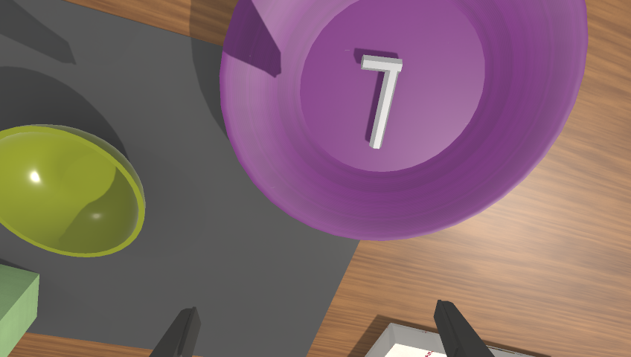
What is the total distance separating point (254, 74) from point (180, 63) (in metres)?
0.042

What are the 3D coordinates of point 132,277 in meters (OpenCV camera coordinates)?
(-0.131, 0.070, 0.256)

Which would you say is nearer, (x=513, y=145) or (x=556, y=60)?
(x=556, y=60)

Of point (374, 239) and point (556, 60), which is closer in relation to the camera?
point (556, 60)

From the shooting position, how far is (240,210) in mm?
228

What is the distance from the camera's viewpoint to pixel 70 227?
0.698 feet

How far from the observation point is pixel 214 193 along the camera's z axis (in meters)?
0.221

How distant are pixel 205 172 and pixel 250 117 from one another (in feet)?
0.184

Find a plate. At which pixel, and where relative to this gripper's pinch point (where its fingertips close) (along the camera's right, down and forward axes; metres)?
(442, 115), offset (0.068, -0.083, 0.064)

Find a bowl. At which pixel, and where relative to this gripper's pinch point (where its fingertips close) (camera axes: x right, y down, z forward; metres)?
(68, 191), offset (-0.147, -0.041, 0.082)

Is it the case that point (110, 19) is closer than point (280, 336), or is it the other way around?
point (110, 19)

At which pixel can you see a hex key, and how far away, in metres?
[385,93], 0.181 metres

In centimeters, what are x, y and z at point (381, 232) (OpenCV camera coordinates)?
(3.9, 3.2, 21.3)

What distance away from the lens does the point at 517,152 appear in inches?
7.54

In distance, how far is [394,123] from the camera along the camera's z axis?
19.6 cm

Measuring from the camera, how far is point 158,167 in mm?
211

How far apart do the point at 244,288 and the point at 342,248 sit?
0.081 meters

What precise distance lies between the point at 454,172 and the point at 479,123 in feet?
0.098

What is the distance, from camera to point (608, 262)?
0.263 meters

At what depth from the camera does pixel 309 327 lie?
0.957 ft
